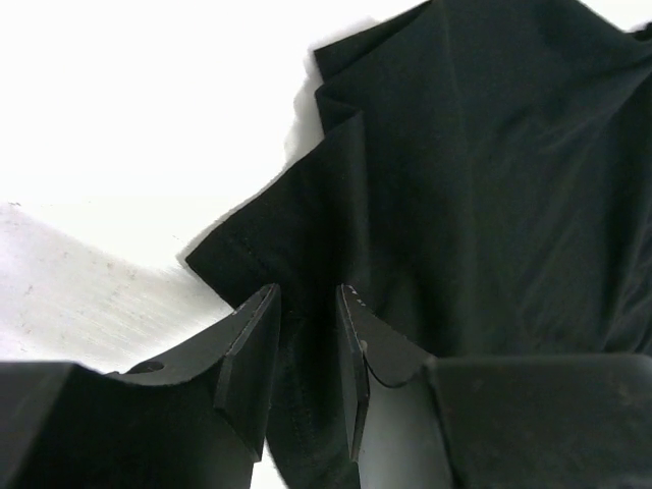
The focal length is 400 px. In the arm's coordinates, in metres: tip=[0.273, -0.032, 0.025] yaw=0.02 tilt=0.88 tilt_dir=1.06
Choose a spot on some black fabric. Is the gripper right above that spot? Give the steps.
Black fabric: pixel (474, 188)
Spot straight below the gripper: (292, 288)
Offset right in the image: about 0.093 m
Offset up in the image: about 0.038 m
Image right, in the arm's axes = (cos(yaw), sin(yaw)) = (cos(0.02), sin(0.02)) = (1.000, 0.020)
Image up, in the arm's axes = (-sin(yaw), cos(yaw)) = (-0.020, 1.000)
Move = offset right * image right + offset up * image up = 0.093 * (1.000, 0.020) + 0.038 * (-0.020, 1.000) = (0.092, 0.040) m
Goal = tip + move = (0.273, -0.032) + (0.092, 0.040) = (0.365, 0.008) m
Length of the move = sqrt(0.092^2 + 0.040^2) = 0.100 m
Lined up (within 0.02 m)? 0.100 >= 0.02, so no
